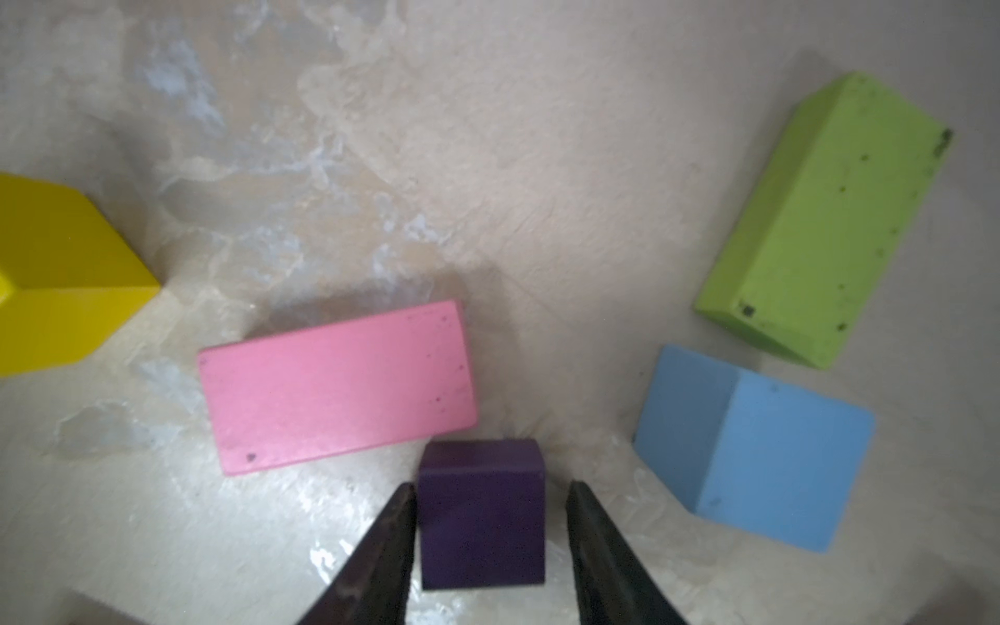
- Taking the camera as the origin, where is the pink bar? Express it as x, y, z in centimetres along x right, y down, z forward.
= (-3.0, 1.6, 8.2)
